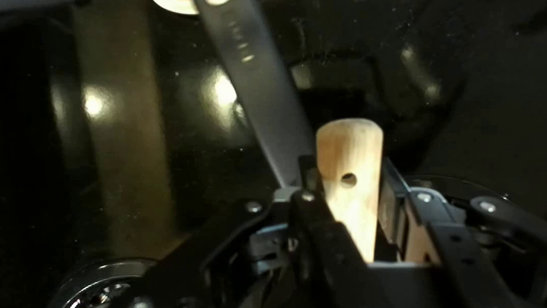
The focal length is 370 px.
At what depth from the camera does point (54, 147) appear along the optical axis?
309mm

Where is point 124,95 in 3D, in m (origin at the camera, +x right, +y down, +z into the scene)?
(-0.117, -0.046, 0.298)

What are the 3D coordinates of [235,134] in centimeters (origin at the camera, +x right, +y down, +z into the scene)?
(-3.0, -1.5, 29.4)

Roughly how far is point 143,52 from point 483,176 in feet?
0.91

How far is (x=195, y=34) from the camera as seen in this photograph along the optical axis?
0.938 ft

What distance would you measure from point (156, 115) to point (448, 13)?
0.761ft

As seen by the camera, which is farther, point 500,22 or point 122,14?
point 122,14

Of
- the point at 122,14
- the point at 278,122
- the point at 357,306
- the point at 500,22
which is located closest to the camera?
the point at 357,306

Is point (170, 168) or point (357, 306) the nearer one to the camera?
point (357, 306)

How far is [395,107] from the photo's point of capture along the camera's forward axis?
28.0cm

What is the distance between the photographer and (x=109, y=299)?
319mm

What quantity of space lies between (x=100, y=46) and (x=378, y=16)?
214mm

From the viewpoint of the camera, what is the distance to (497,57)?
268mm

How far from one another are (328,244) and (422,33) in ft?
0.75

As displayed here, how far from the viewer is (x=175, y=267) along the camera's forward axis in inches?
3.70

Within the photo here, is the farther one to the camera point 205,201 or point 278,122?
point 205,201

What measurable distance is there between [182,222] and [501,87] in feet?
0.87

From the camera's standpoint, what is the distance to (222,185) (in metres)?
0.30

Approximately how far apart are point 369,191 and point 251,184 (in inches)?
6.20

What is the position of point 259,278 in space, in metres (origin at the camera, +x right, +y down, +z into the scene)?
(-0.005, 0.041, 0.125)

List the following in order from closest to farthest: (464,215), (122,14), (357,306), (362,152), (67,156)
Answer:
(357,306)
(464,215)
(362,152)
(122,14)
(67,156)

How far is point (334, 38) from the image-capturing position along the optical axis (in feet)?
0.91

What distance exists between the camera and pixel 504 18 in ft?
0.87
